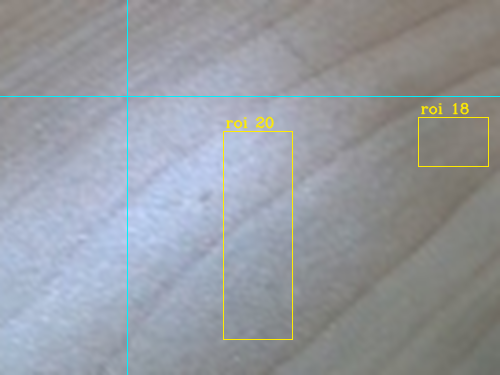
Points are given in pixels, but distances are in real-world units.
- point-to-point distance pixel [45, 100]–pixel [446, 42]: 2.7 inches
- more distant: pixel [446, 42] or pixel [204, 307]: Pixel [446, 42]
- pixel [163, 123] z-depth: 5.1 inches
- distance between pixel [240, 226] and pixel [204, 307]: 0.5 inches
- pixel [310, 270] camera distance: 4.9 inches
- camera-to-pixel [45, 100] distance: 5.0 inches
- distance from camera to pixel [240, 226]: 4.9 inches
